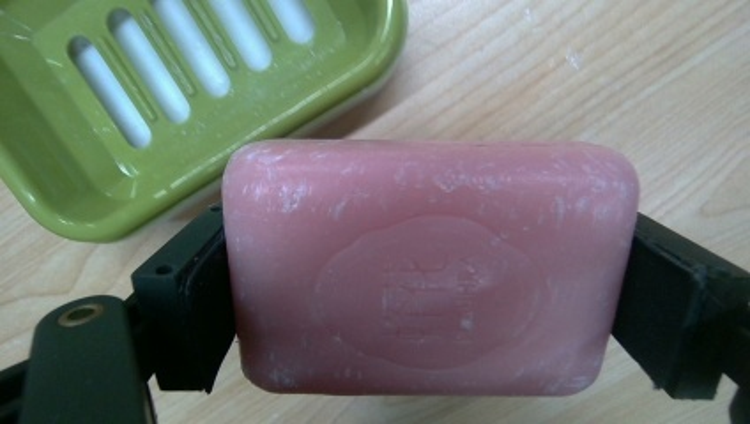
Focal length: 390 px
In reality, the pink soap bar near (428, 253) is 4.7 centimetres wide.
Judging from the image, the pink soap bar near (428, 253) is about 6.8 centimetres long.
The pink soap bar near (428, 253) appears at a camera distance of 6.3 centimetres.
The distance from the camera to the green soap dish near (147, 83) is 13.5 centimetres.
